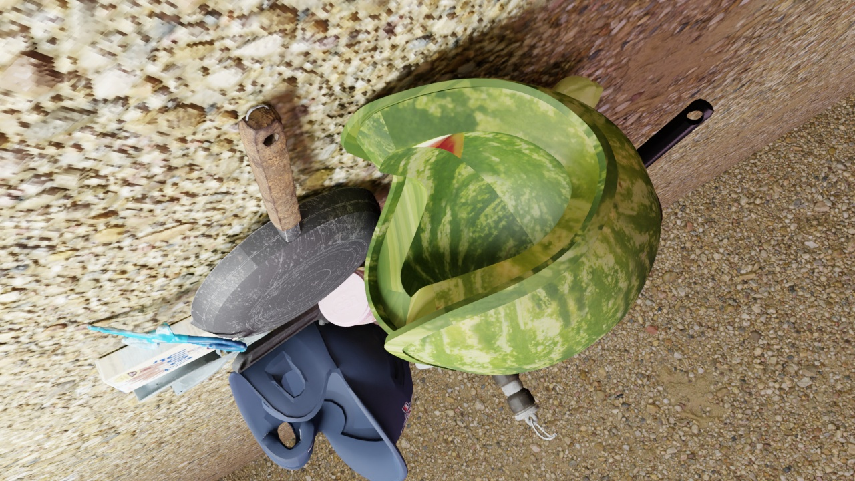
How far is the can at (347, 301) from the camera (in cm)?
73.1
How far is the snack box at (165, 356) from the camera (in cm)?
65.2
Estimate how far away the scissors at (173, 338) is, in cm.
55.4
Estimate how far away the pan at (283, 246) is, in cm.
51.0
